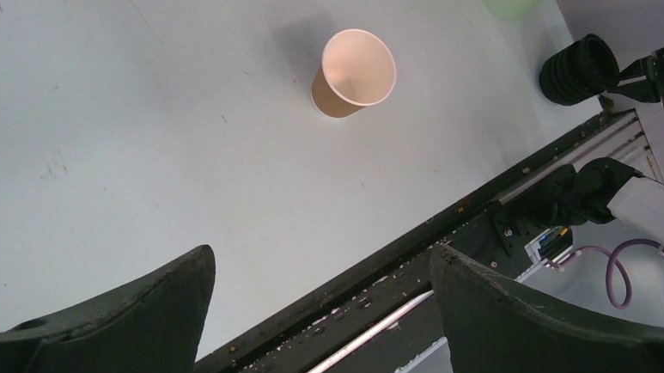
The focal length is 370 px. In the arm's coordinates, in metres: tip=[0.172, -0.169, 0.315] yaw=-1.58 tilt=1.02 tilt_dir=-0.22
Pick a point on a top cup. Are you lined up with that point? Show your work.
Top cup: at (352, 85)
Spot straight below the gripper: (240, 249)
Offset right in the image ≈ 0.145 m
Offset up in the image ≈ 0.221 m
Image right, in the arm's axes = (cos(yaw), sin(yaw)) = (cos(-1.58), sin(-1.58)) = (-0.009, -1.000)
Image up, in the arm's axes = (-sin(yaw), cos(yaw)) = (1.000, -0.009)
Move = offset right · image right + offset up · image up = 0.145 · (-0.009, -1.000) + 0.221 · (1.000, -0.009) = (0.220, -0.147) m
Target = tip + move = (0.172, -0.169) + (0.220, -0.147) = (0.392, -0.316) m
Distance to move = √(0.220² + (-0.147)²) = 0.265 m
Lined up (within 0.02 m)? 0.265 ≥ 0.02, so no
